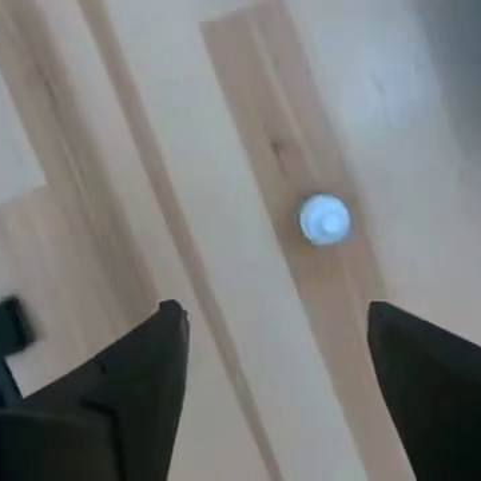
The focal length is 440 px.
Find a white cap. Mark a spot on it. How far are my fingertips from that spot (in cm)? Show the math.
Where the fingertips would meet: pixel (280, 317), depth ≈ 10.9 cm
White cap: pixel (324, 215), depth ≈ 15.1 cm
Forward = object depth − fingertip depth = 15.1 − 10.9 = 4.2 cm
Right of the fingertips ≈ 1.9 cm
Down from the fingertips ≈ -2.8 cm
Total distance = √(forward² + right² + down²) = √(4.2² + 1.9² + (-2.8)²) = 5.4 cm
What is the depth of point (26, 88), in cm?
19.1
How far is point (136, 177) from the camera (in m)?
0.19
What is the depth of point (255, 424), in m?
0.21
